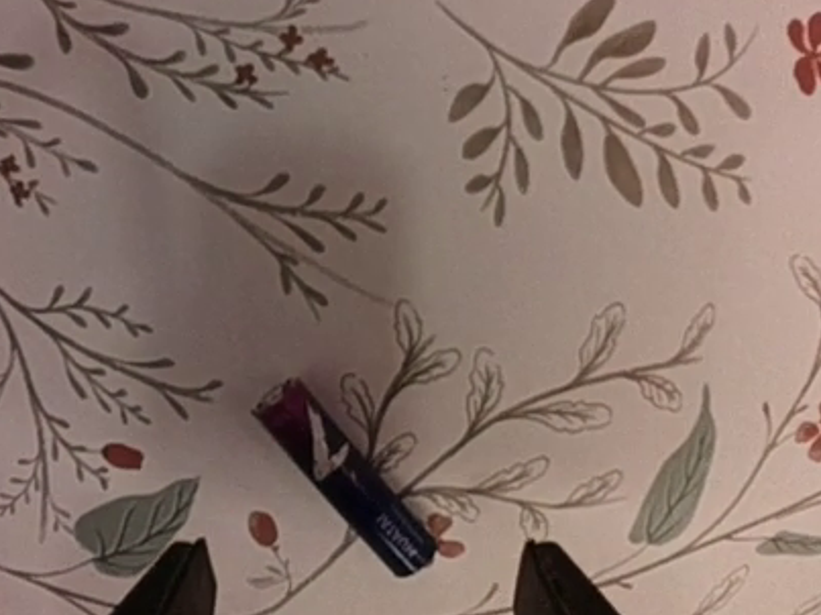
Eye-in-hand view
- Tell me the distance from the camera to the small dark stick. [centimeters]
- Roughly 11.5 centimeters.
- Quick check: width of the small dark stick? [centimeters]
- Roughly 1.0 centimeters.
